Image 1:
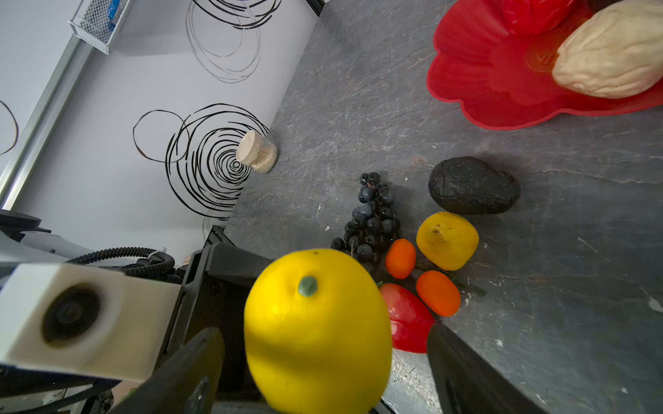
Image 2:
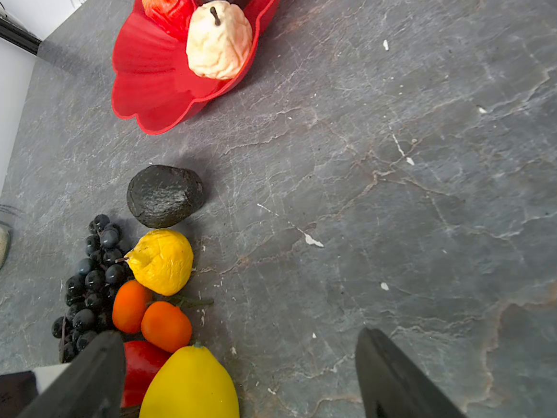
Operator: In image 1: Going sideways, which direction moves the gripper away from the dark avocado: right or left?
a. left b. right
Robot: a
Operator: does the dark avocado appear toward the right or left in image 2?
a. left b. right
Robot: a
